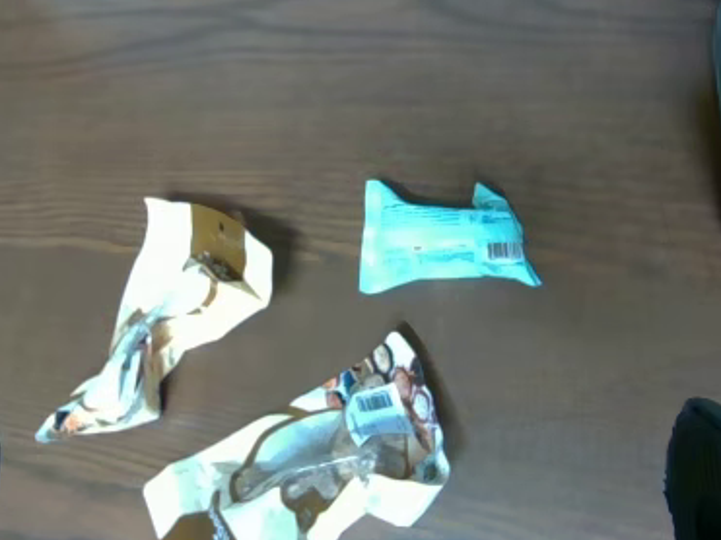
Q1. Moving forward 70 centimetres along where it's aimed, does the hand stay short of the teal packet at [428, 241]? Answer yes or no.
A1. no

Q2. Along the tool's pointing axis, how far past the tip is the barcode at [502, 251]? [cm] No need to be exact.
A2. 30 centimetres ahead.

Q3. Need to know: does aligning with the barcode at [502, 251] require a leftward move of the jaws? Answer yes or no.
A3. no

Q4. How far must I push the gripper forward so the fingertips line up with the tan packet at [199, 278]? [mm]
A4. Close to 337 millimetres.

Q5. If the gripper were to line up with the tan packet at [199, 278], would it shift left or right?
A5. Left, no doubt.

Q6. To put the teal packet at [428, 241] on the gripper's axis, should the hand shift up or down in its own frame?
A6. It's down.

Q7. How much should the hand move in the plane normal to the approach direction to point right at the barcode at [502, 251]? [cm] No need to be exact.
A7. Shift 14 centimetres right and 13 centimetres down.

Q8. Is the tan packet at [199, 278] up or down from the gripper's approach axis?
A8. It's down.

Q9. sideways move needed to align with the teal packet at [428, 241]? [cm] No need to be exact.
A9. Approximately 9 centimetres right.

